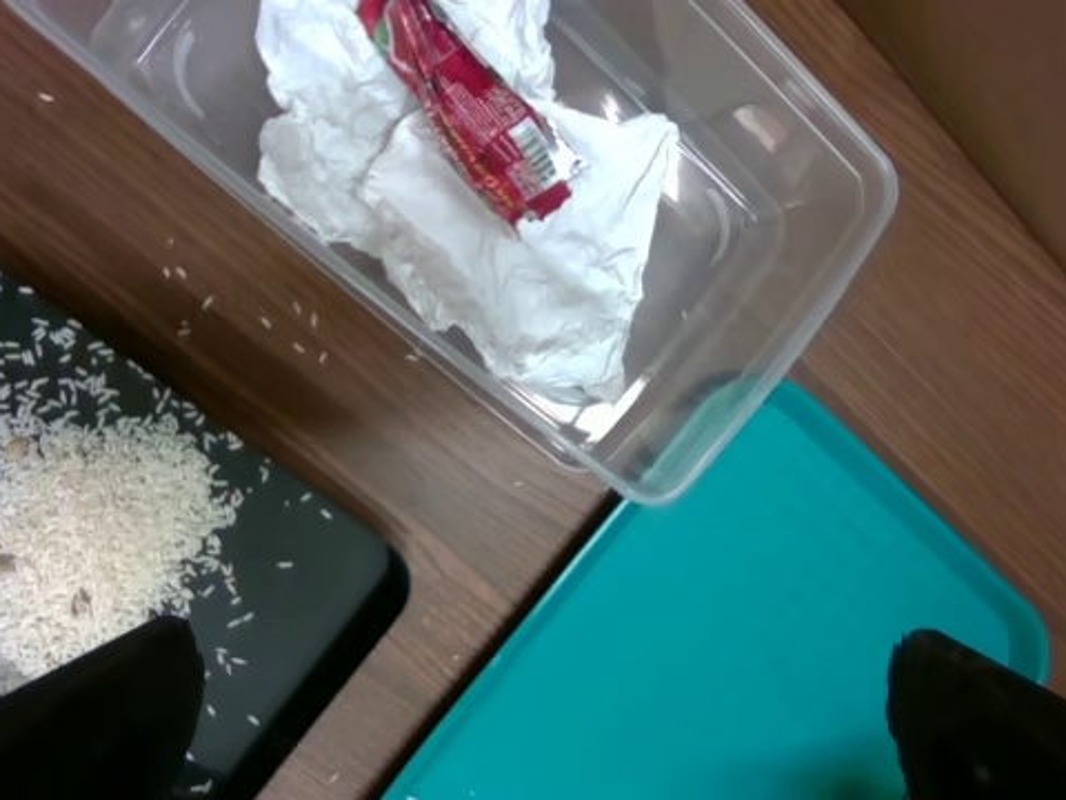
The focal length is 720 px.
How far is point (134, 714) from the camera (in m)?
0.08
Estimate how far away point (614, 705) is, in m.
0.41
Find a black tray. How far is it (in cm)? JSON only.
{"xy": [327, 603], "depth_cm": 37.4}
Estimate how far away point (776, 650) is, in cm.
43.6
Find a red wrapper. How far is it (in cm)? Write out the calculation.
Pixel: (509, 154)
Edge pixels: (433, 127), (496, 74)
Span in the image = sqrt((496 - 433)**2 + (127 - 74)**2) = 82 px
Actual span ~ 3.9 cm
Distance = focal length * actual span / span in the image = 720 * 3.9 / 82 = 34.2 cm
